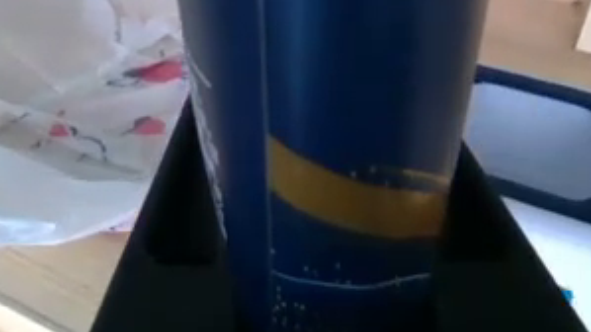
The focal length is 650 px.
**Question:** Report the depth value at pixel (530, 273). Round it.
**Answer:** 8 centimeters or so.

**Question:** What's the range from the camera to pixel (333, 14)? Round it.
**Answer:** It's roughly 5 centimeters from the lens.

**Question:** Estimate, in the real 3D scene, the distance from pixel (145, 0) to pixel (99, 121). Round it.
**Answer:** The distance is about 13 centimeters.

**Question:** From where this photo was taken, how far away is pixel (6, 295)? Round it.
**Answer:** 27 centimeters.

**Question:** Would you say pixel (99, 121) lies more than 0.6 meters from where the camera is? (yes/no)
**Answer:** No.

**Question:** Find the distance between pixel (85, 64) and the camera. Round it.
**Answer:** About 41 centimeters.

